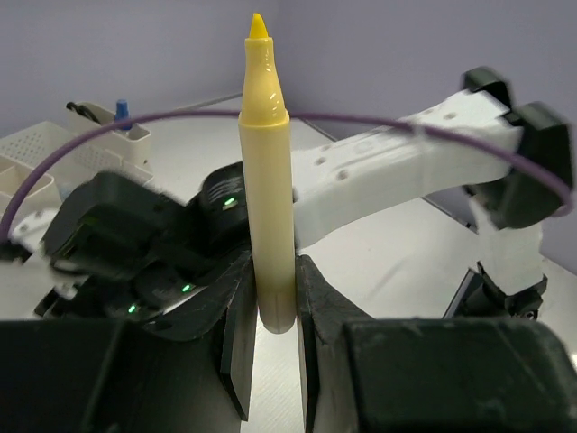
depth at the spot at <478, 23> ... 66 cm.
depth at the spot at <351, 270> ... 60 cm.
depth at the spot at <96, 394> ... 3 cm.
depth at the spot at <123, 410> ... 3 cm.
depth at the spot at <300, 130> ... 90 cm.
depth at the spot at <466, 353> ... 3 cm.
camera depth of the spot at <408, 186> ... 27 cm.
Euclidean distance the spot at <300, 130> to the spot at <96, 394> ... 90 cm.
